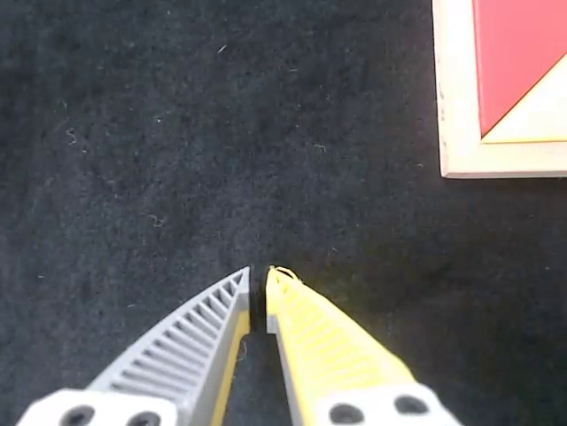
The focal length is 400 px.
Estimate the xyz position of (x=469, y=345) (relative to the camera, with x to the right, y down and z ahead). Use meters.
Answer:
(0.062, 0.044, 0.129)

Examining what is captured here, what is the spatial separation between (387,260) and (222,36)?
3.90 inches

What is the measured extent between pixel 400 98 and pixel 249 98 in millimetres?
53

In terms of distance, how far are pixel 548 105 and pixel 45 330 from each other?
7.38 inches

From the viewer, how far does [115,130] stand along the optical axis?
14.9cm

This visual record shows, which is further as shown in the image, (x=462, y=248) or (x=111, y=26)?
(x=111, y=26)

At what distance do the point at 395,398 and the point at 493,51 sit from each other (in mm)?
116

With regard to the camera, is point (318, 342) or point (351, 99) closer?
point (318, 342)

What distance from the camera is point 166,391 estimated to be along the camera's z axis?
79 mm

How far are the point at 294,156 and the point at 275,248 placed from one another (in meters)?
0.033

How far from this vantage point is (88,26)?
0.155 metres

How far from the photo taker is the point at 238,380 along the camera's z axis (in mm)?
136

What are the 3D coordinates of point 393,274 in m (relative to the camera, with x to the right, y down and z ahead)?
(0.040, 0.022, 0.134)

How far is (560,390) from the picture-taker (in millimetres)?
125

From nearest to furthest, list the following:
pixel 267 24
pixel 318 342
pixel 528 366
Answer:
pixel 318 342 < pixel 528 366 < pixel 267 24

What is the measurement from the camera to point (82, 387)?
0.141 metres

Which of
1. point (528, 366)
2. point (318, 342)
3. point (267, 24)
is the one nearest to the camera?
point (318, 342)

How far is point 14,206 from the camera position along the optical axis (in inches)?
5.93

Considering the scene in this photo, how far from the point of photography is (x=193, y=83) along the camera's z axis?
14.8 cm

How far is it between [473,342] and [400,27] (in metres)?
0.108

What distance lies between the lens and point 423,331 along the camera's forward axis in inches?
5.16

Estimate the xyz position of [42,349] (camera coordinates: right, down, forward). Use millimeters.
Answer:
(-82, 50, 144)

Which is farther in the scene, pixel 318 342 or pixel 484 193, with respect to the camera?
pixel 484 193
